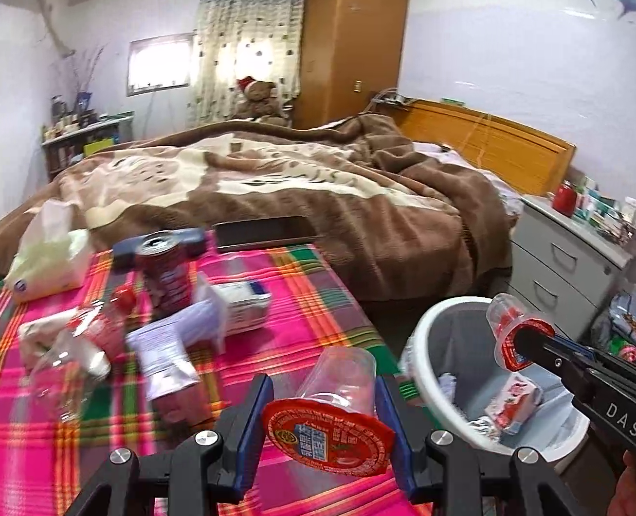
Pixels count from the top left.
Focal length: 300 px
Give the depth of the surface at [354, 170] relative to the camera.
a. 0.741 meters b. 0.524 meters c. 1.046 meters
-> c
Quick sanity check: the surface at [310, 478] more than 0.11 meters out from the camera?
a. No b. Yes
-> b
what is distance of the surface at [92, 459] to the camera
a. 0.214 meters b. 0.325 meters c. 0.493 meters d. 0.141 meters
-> d
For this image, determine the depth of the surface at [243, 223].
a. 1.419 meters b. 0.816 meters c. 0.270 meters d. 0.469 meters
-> d
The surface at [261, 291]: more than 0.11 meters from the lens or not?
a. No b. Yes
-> b
